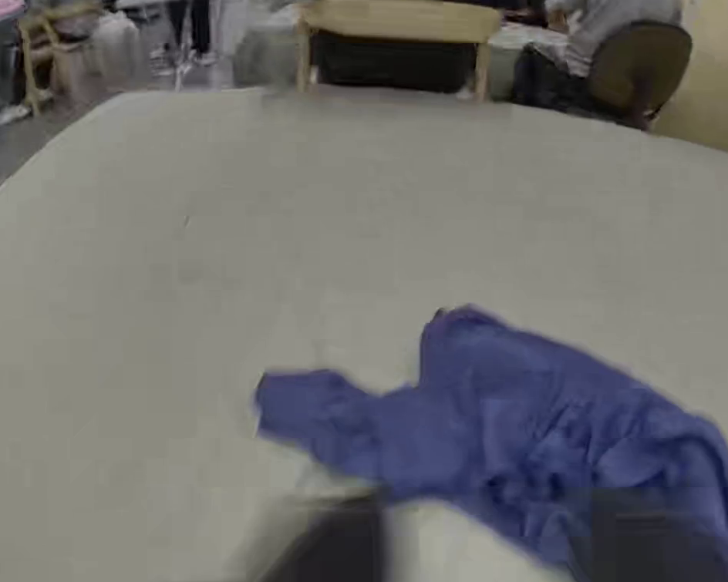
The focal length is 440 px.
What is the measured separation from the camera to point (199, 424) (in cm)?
34.3

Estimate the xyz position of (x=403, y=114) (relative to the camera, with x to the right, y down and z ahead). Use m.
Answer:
(0.069, -0.370, 0.878)

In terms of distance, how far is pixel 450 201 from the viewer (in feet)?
1.985

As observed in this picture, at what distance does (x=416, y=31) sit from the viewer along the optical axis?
2.933 ft

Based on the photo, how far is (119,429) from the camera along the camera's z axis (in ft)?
1.104

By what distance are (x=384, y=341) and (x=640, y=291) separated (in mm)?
329

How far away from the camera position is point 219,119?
0.833 metres

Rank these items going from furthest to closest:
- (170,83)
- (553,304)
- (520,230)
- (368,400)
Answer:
(170,83), (520,230), (553,304), (368,400)

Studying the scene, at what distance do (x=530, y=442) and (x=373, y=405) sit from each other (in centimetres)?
12.5

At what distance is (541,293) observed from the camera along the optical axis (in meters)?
0.463

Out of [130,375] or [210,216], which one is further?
[210,216]

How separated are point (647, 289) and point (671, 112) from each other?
2.217m

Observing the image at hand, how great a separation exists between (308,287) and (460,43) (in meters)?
0.872

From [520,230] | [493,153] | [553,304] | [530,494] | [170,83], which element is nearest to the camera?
[530,494]

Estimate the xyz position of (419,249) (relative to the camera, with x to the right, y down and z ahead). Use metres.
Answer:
(0.064, -0.049, 0.518)

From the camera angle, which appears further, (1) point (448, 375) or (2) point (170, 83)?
(2) point (170, 83)

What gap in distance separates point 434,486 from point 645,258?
0.454m

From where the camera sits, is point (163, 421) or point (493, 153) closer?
point (163, 421)

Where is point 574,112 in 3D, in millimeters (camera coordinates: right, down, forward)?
(765, -693, 1439)

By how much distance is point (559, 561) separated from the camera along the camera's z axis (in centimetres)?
24.7

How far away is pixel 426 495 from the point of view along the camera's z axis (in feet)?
0.966

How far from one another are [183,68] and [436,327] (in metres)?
1.878

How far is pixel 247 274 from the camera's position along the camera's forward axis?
47.9cm
